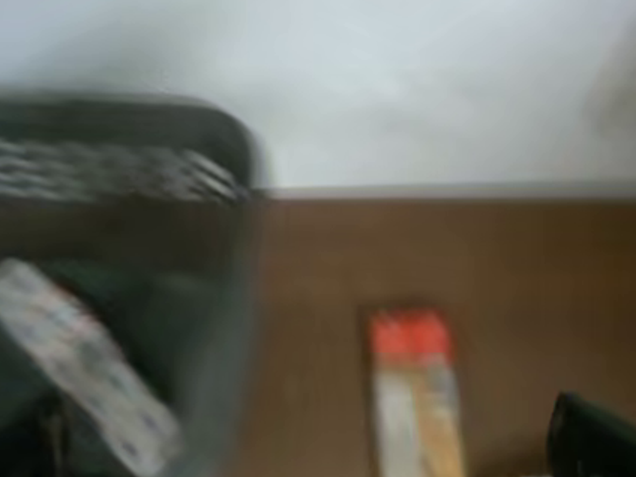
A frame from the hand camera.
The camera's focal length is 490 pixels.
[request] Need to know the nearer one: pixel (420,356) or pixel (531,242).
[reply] pixel (420,356)
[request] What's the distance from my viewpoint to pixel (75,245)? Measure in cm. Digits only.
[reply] 54.2
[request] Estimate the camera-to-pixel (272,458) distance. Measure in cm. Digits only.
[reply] 50.0
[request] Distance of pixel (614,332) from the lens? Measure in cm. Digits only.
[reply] 54.8
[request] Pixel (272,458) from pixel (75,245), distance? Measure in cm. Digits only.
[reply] 31.7
